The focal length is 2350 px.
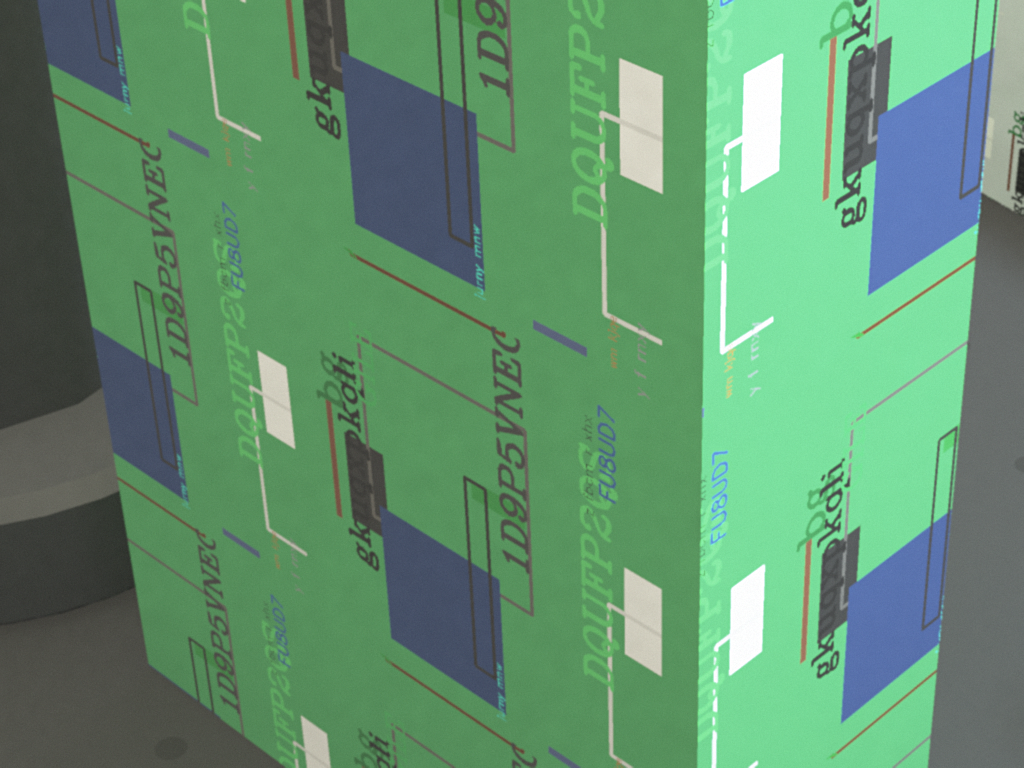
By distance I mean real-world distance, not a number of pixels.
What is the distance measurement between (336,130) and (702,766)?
117 mm

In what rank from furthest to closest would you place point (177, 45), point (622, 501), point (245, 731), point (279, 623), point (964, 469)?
point (964, 469) > point (245, 731) > point (279, 623) > point (177, 45) > point (622, 501)

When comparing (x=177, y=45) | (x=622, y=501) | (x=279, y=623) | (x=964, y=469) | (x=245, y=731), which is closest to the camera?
(x=622, y=501)

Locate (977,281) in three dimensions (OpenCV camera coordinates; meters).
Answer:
(0.124, -0.027, 0.625)

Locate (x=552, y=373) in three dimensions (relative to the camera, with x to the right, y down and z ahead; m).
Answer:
(0.006, -0.002, 0.357)

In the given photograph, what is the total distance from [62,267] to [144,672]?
90 millimetres

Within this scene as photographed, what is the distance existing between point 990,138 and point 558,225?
337mm

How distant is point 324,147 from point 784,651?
0.110m

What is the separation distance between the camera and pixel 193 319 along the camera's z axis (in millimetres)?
430

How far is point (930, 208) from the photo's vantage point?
1.177 feet

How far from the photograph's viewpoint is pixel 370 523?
0.416 m

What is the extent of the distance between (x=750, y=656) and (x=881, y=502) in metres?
0.035

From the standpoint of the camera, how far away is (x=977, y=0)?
13.57 inches

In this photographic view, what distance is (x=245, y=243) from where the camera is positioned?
40.5 cm

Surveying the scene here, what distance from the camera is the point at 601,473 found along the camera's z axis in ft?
1.179

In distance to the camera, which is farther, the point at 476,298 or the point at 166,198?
the point at 166,198

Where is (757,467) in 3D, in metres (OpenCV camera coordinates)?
(0.037, 0.013, 0.352)

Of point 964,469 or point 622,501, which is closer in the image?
point 622,501

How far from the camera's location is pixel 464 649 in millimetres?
412

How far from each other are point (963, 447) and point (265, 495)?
0.200 m

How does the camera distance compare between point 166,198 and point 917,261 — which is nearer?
point 917,261

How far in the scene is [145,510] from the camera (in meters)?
0.480

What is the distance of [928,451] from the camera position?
39.0cm
